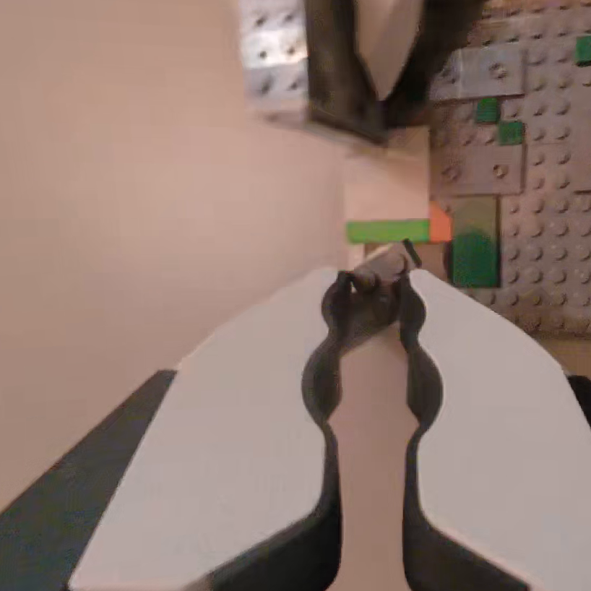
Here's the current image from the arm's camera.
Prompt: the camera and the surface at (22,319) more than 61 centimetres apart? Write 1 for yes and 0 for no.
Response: 0

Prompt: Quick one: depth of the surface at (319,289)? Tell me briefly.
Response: I'd say 11.6 centimetres.

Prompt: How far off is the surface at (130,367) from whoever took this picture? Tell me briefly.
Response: I'd estimate 26.4 centimetres.

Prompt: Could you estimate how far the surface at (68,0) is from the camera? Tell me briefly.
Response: The camera is 27.2 centimetres from the surface at (68,0).

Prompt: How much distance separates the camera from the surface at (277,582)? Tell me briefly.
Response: It's about 6.8 centimetres away.

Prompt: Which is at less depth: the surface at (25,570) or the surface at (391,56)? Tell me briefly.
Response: The surface at (25,570) sits closer.

